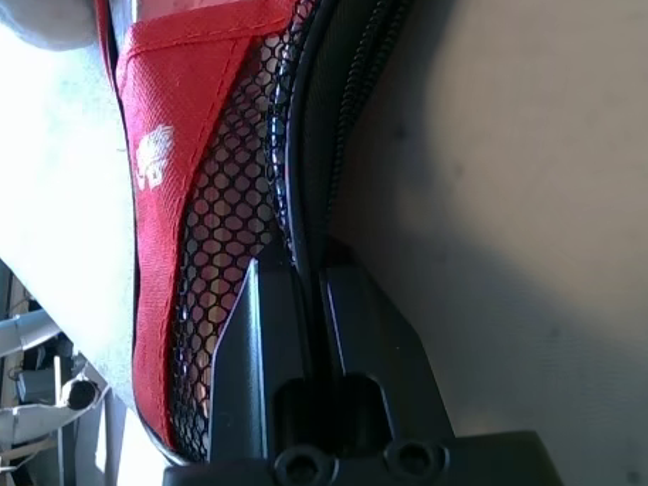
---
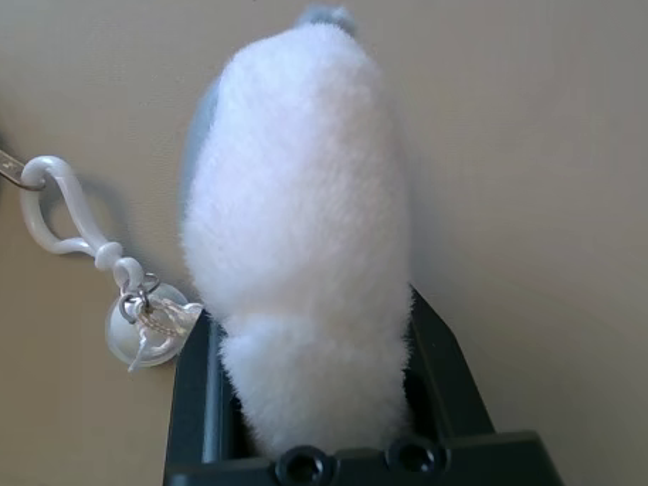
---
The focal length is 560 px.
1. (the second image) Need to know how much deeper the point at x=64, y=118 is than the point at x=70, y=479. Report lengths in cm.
Approx. 2.6 cm
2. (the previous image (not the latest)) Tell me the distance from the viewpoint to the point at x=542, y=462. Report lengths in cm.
Approx. 6.5 cm
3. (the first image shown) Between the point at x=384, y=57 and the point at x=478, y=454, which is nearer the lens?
The point at x=478, y=454
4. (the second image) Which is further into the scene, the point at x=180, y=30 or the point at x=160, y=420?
The point at x=180, y=30
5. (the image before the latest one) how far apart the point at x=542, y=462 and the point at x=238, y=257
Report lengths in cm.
Approx. 8.0 cm
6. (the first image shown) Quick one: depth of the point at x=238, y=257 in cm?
Approx. 12.8 cm
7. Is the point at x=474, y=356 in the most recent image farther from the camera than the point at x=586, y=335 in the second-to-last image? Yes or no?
Yes
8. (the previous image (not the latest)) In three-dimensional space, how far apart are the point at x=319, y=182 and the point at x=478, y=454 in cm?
Approx. 6.8 cm
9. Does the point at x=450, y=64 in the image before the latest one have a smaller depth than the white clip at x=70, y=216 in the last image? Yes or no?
Yes
